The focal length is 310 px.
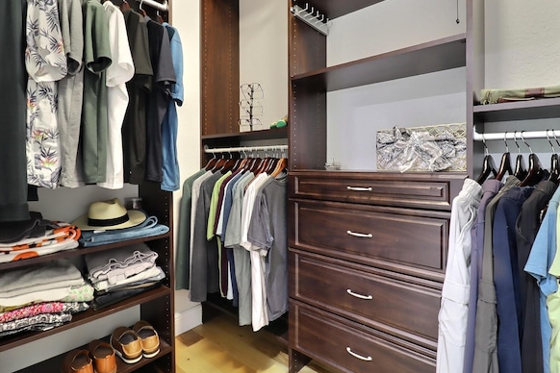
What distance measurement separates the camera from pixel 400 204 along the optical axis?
4.12 ft

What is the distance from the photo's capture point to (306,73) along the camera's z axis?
1.55 meters

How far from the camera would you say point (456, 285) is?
40.2 inches

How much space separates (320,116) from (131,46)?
1.04m

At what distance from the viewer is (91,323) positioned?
1.73 metres

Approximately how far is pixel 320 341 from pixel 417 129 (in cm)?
112

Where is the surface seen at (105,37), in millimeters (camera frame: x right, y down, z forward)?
(-681, -584, 1198)

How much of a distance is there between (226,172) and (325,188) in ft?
2.59

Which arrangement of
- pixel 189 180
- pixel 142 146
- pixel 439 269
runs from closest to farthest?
1. pixel 439 269
2. pixel 142 146
3. pixel 189 180

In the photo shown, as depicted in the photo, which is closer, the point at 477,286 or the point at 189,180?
the point at 477,286

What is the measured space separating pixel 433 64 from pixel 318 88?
608mm

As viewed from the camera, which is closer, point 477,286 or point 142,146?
point 477,286

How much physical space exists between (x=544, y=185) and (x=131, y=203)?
6.17ft

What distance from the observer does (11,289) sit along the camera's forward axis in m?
1.21

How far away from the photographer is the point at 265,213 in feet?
5.17

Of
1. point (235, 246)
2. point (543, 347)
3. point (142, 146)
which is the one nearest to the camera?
point (543, 347)

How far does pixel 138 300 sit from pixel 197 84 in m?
1.41

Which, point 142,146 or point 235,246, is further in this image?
point 235,246

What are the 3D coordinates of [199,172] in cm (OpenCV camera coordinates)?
(-53, -9, 206)

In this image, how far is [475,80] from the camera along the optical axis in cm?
115

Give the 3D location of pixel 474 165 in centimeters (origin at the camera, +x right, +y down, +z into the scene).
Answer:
(73, -8, 116)

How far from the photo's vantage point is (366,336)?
1381 mm

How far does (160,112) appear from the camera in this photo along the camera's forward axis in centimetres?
142
